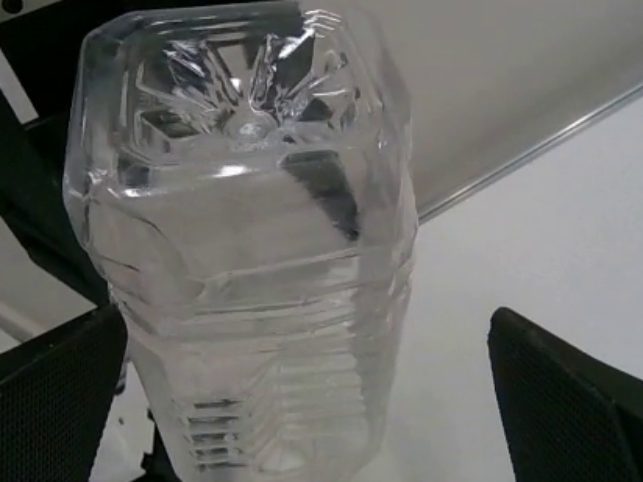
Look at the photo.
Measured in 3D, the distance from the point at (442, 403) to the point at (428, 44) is 0.39 m.
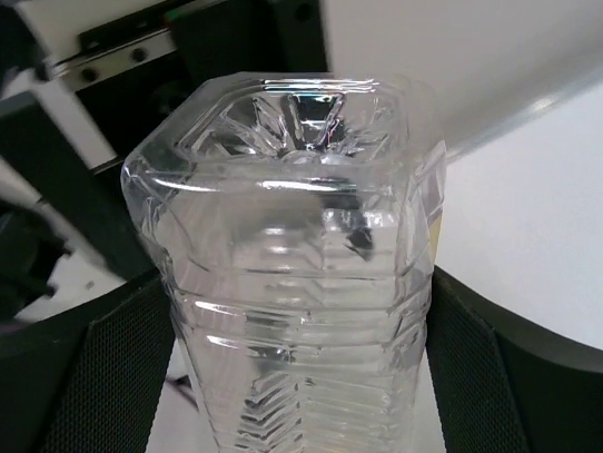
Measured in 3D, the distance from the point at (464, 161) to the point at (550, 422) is 0.62 m.
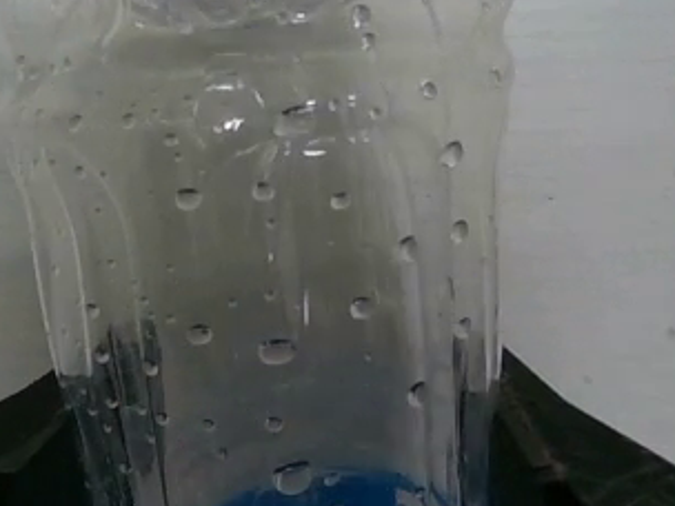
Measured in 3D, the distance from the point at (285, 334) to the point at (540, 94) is 0.08 m.
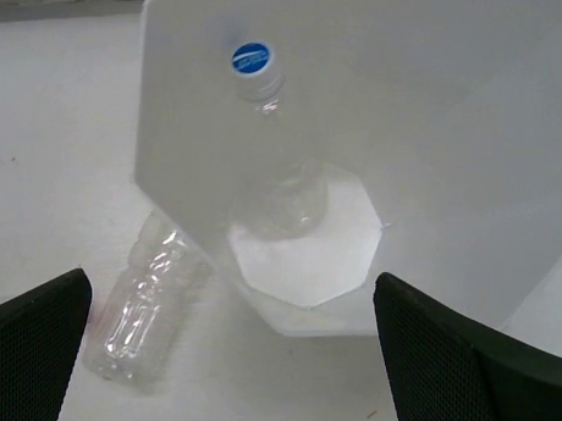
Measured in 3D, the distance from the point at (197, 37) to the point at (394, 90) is 0.14 m.
